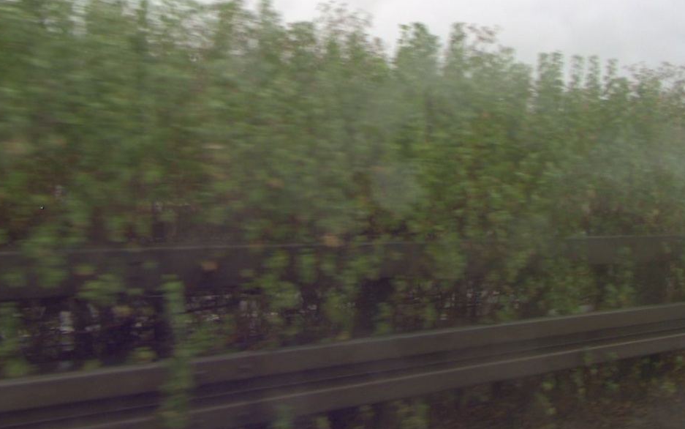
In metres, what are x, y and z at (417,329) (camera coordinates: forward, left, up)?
(3.62, -0.35, -0.53)

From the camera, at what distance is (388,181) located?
3208 mm

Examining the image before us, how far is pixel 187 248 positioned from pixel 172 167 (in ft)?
1.12

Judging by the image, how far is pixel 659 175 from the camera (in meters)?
5.24

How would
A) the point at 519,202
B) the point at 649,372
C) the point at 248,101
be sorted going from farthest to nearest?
the point at 649,372, the point at 519,202, the point at 248,101

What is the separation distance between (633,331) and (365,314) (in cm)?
225

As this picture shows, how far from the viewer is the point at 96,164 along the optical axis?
95.2 inches

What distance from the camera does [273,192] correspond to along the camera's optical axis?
295 centimetres

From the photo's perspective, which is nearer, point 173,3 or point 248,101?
point 173,3

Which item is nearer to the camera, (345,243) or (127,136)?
(127,136)

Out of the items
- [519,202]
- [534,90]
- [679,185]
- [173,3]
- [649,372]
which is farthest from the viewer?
[649,372]

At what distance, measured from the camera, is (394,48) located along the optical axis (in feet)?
12.5

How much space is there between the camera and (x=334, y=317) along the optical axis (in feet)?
10.6

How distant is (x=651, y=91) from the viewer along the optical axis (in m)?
5.08

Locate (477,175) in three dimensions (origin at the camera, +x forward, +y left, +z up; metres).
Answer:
(3.73, -0.66, 0.19)

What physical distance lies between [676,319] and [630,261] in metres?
0.80

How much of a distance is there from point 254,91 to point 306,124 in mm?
262

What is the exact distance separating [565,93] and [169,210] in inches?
97.4

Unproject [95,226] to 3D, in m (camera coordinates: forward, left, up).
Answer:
(2.72, 0.97, -0.05)

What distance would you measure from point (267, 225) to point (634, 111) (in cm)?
318

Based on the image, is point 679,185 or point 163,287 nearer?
point 163,287

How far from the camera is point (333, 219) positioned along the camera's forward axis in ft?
9.90

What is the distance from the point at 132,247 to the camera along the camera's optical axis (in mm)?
2729
